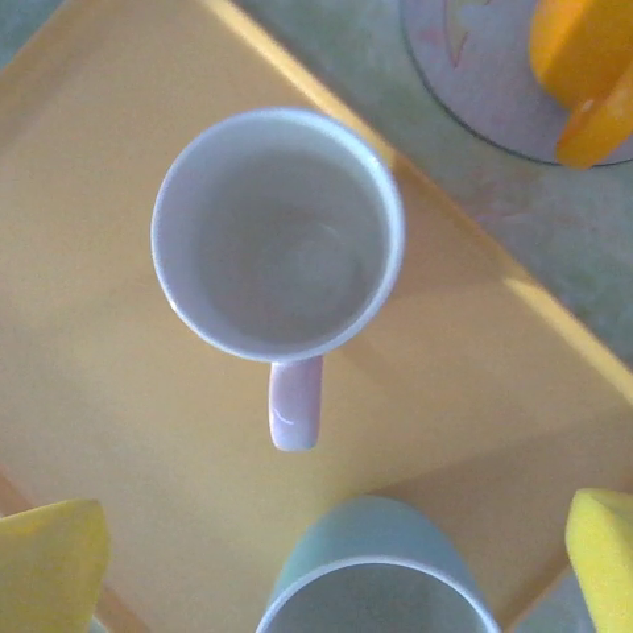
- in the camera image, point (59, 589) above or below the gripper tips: Below.
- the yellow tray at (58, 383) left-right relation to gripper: Left.
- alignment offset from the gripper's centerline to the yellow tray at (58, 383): Left: 144 millimetres, down: 72 millimetres.
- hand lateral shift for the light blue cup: Right: 7 millimetres.
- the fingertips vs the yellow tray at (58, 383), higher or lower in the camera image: Lower.
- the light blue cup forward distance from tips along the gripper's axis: 44 millimetres.
